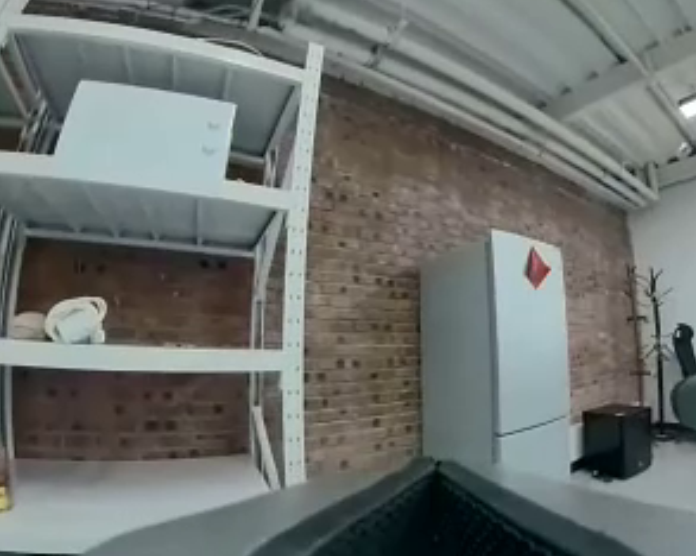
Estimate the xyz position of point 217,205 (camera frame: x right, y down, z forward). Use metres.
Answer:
(-0.351, -0.192, 0.958)

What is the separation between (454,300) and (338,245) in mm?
610

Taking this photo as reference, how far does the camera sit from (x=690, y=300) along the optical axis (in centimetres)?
260.4

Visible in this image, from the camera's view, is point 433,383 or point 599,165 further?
point 599,165

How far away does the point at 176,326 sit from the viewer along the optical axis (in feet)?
4.556

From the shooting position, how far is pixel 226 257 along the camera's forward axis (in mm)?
1505

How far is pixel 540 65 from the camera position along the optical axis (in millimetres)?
1969

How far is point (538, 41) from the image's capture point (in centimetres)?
177.5

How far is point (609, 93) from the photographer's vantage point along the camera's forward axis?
1849 mm

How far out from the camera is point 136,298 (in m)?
1.342

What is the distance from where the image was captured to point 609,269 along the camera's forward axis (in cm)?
288.3

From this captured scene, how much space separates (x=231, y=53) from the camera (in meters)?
0.946

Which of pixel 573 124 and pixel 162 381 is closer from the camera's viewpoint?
pixel 162 381

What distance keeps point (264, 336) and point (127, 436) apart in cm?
66.6

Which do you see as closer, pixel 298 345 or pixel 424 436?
pixel 298 345

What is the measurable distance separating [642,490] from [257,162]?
291.0 cm

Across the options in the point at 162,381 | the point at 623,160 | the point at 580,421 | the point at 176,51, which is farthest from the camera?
the point at 623,160

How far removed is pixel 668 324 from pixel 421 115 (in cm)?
330.4

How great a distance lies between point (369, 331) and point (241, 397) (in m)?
0.655

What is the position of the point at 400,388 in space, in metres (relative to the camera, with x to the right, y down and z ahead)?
(0.250, 0.556, 1.736)

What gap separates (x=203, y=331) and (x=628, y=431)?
2.654 metres

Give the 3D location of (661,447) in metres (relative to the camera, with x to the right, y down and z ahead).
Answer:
(2.698, 1.533, 2.211)

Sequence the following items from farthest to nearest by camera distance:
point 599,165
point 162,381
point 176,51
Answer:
point 599,165, point 162,381, point 176,51
